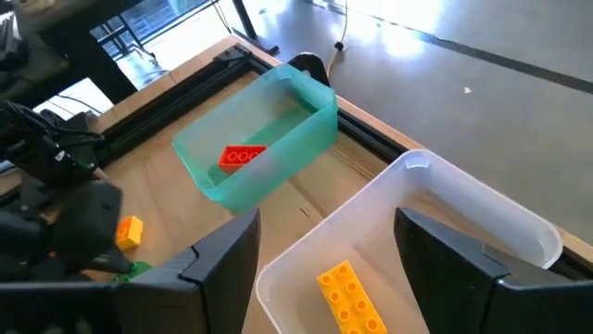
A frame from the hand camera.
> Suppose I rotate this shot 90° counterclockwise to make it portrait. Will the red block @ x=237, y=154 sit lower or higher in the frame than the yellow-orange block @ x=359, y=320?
lower
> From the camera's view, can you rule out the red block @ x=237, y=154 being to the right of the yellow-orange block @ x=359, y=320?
yes
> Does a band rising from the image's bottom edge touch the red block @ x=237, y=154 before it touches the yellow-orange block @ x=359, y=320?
no
